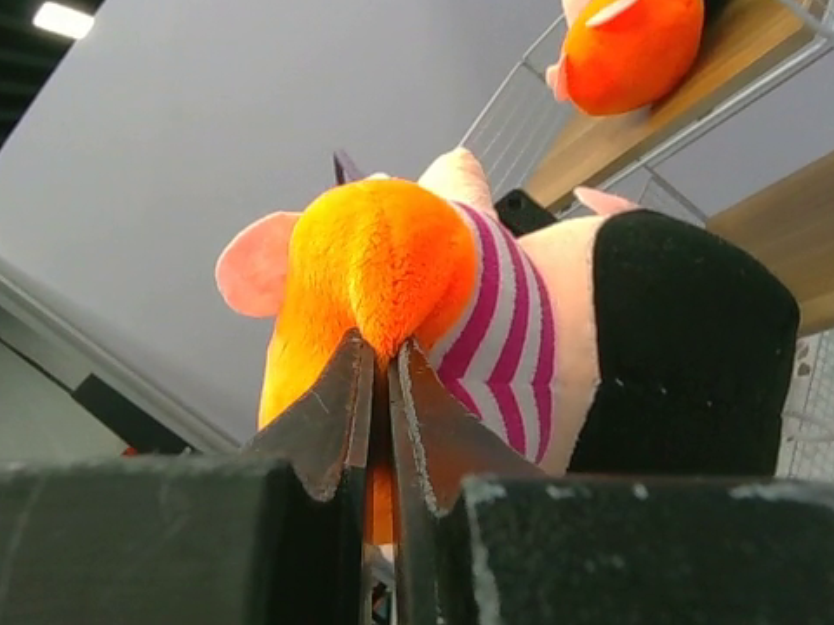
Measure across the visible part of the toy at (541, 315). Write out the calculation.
Actual size: about 15.0 cm
Endpoints: (218, 265), (791, 355)
Apparent size = sqrt((791 - 218)^2 + (355 - 265)^2) = 580 px
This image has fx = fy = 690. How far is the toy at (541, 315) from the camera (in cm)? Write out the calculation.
Distance = focal length * actual size / apparent size = 690 * 15.0 / 580 = 17.8 cm
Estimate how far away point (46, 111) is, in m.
0.855
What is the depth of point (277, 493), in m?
0.036
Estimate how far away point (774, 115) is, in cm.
83.2
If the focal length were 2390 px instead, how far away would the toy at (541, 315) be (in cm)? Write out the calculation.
Distance = focal length * actual size / apparent size = 2390 * 15.0 / 580 = 61.8 cm
